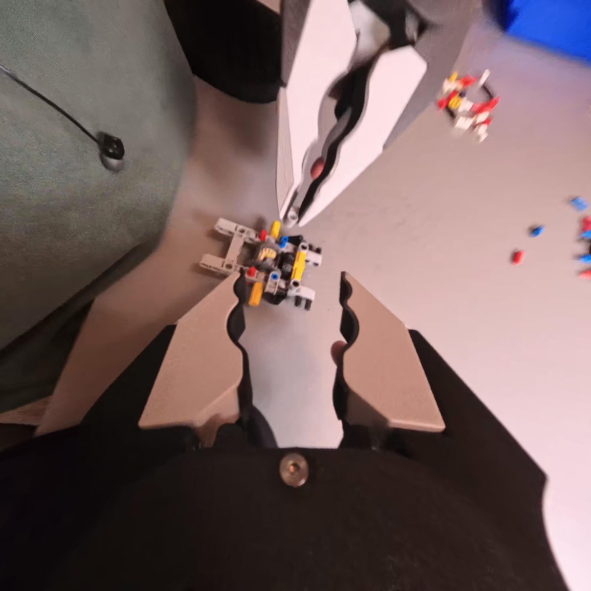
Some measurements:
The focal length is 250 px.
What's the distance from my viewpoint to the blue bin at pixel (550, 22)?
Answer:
Its depth is about 13.6 inches.
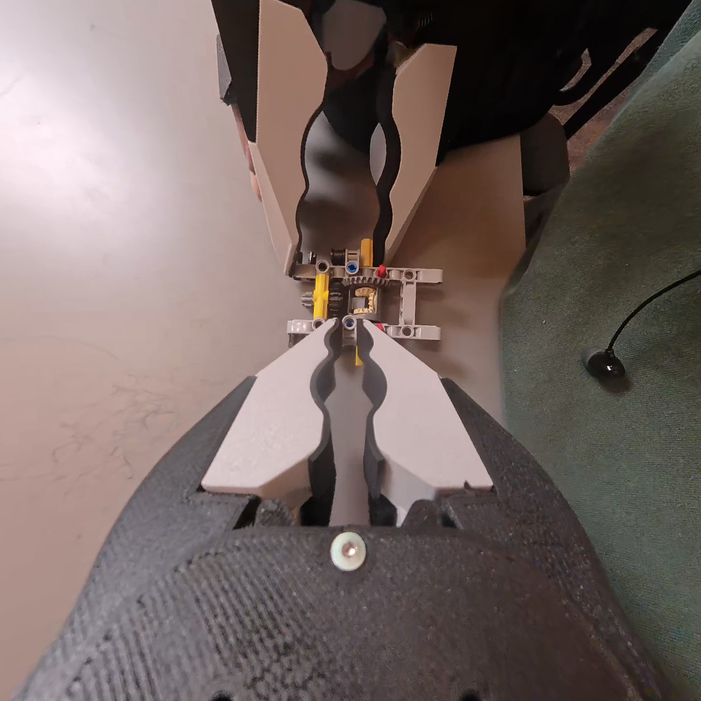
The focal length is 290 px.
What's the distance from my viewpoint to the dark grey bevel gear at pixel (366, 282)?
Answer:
Its depth is about 6.4 inches.
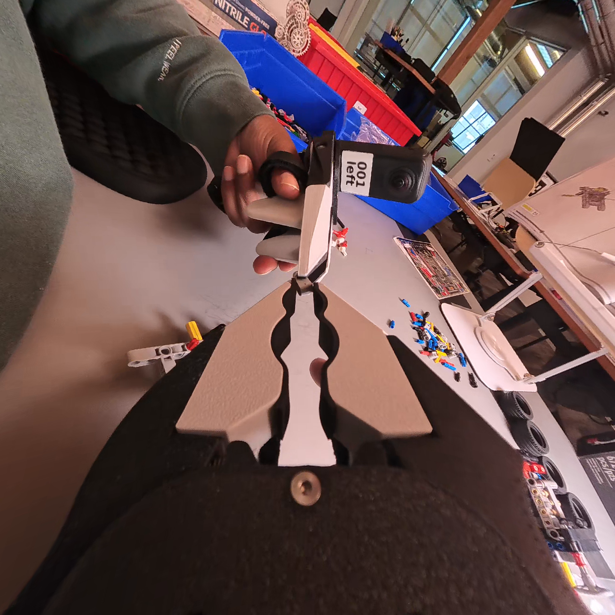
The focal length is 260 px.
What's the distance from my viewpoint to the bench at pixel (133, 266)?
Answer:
Its depth is about 8.0 inches.
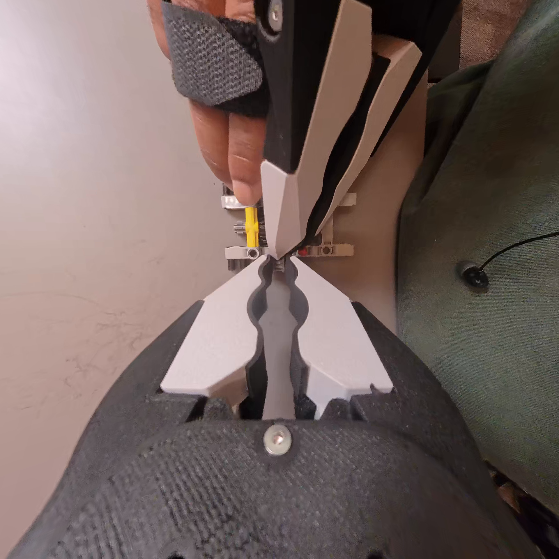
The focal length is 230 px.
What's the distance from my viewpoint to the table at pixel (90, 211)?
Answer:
Its depth is about 5.4 inches.
